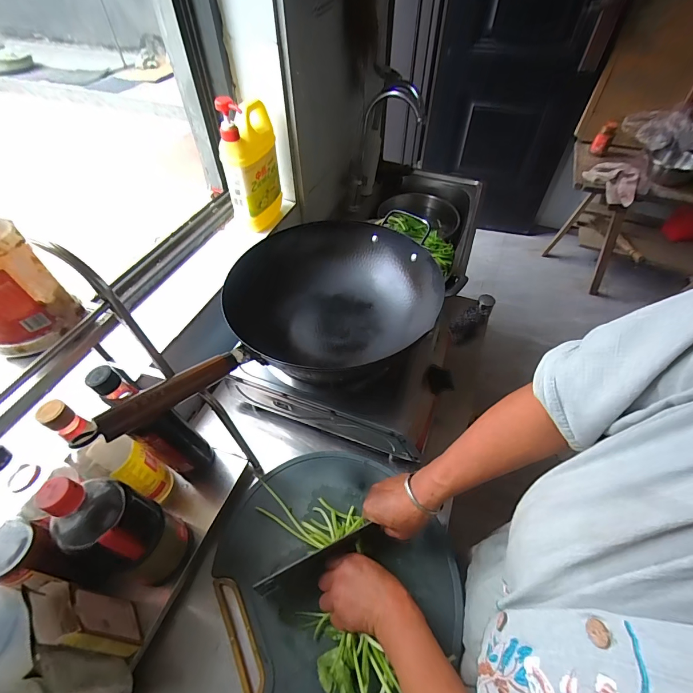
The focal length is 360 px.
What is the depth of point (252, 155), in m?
0.719
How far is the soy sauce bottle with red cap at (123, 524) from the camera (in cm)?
44.1
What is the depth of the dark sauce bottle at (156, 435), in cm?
51.2
